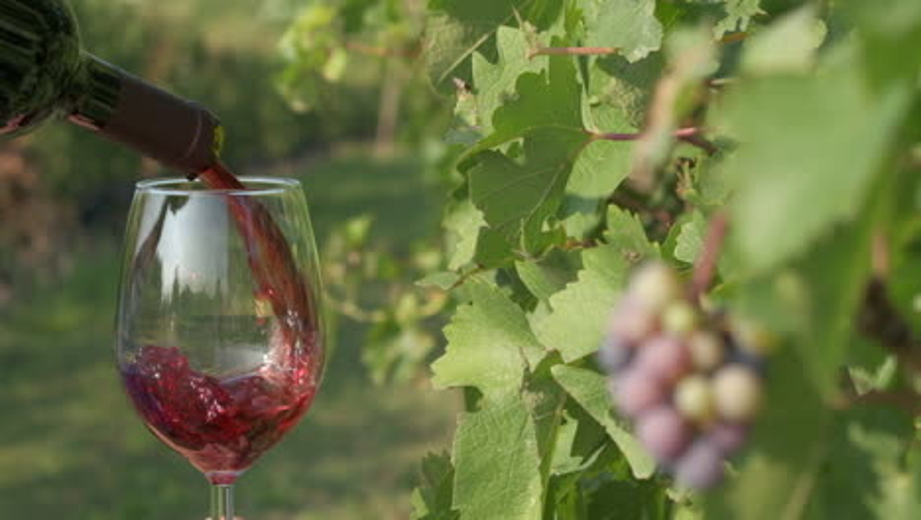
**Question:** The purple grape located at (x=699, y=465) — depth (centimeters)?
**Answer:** 61.6 cm, roughly.

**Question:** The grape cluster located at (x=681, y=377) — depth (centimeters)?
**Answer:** 61.2 cm, roughly.

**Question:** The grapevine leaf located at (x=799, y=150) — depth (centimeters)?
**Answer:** 58.5 cm, roughly.

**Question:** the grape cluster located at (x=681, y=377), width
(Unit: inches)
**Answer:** Maybe 1.9 in.

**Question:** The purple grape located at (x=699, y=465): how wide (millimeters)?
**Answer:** Close to 13 mm.

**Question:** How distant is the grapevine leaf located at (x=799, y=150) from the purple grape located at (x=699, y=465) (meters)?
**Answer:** I'd say 0.098 m.

